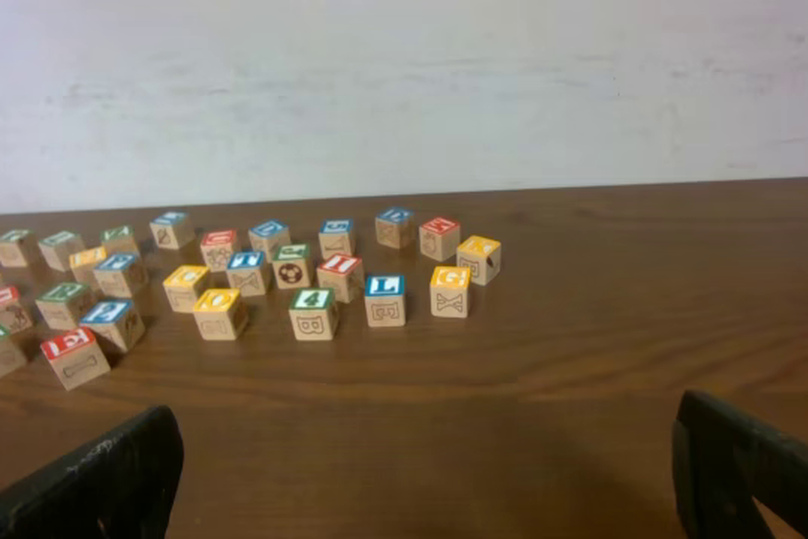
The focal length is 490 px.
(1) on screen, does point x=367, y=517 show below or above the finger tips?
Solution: Below.
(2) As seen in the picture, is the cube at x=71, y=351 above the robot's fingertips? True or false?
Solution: True.
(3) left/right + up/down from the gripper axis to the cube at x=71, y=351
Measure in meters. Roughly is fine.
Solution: 0.25 meters to the left; 0.13 meters down.
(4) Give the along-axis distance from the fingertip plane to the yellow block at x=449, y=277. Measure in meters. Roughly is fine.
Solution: 0.28 meters.
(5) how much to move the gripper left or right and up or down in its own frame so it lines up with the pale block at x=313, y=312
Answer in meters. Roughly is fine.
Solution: 0.08 meters to the left; 0.11 meters down.
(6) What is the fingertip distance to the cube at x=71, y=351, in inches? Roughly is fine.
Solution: 14 inches.
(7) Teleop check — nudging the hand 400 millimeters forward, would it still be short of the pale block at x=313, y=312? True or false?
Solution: False.
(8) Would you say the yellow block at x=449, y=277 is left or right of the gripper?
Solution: Right.
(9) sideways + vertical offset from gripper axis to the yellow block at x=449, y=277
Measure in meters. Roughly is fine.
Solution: 0.02 meters to the right; 0.10 meters down.
